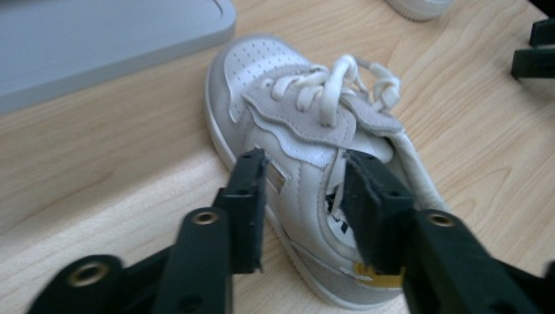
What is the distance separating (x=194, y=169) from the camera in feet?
0.527

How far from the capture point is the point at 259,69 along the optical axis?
0.145 metres

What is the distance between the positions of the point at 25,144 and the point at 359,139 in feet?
0.550

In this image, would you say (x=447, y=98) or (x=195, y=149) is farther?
(x=447, y=98)

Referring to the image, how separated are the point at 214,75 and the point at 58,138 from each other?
91 mm

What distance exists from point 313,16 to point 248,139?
0.530ft

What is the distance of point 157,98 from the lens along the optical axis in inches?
6.90

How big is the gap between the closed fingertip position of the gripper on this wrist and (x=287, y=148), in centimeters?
1.2

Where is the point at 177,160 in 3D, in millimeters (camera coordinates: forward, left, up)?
(161, 57, -2)

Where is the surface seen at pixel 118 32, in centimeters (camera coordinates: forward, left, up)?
(17.8, 10.0, 7.9)

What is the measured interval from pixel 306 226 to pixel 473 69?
0.244 meters

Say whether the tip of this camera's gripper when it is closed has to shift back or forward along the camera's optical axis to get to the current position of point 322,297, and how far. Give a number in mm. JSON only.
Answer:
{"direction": "forward", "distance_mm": 24}

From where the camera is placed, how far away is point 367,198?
0.079 metres

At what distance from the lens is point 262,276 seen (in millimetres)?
144

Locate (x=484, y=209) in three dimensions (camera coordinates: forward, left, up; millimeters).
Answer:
(190, -140, -36)

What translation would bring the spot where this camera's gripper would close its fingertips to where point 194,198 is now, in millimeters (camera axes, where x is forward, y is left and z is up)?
(40, 55, -15)

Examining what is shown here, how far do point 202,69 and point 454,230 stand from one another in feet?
0.570

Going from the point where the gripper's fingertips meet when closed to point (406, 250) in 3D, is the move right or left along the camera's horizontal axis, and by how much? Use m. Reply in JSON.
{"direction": "right", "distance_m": 0.024}

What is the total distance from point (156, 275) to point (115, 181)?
10.3 centimetres

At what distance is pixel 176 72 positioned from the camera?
0.186 m

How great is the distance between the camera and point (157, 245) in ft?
0.460

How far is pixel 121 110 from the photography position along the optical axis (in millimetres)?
167

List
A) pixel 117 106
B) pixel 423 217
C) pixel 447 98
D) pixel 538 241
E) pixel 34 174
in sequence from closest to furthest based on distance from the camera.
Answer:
pixel 423 217 → pixel 34 174 → pixel 117 106 → pixel 538 241 → pixel 447 98

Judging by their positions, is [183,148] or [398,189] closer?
[398,189]

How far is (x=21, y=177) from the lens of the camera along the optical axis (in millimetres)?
141

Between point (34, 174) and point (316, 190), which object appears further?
point (34, 174)

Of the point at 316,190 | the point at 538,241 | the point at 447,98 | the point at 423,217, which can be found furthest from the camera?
the point at 447,98
